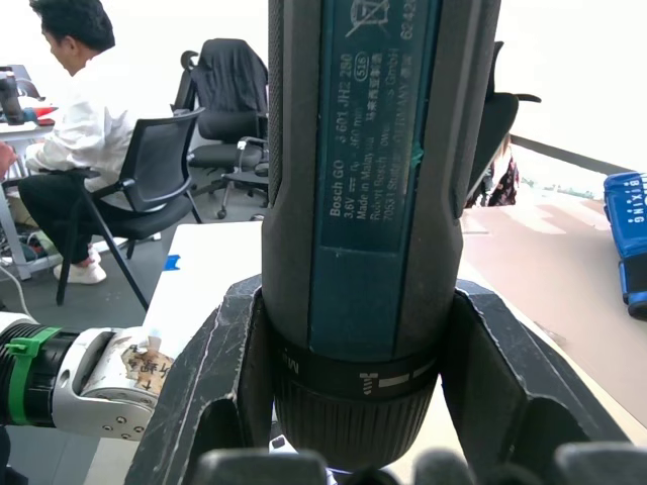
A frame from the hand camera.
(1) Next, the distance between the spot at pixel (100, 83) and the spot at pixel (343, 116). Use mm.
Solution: 1580mm
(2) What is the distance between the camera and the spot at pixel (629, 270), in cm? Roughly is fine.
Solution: 46cm
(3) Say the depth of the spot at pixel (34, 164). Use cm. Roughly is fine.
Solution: 130cm
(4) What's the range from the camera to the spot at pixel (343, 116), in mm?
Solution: 58mm
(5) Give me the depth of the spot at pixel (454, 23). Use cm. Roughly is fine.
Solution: 6cm
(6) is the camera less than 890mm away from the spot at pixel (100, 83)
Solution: No
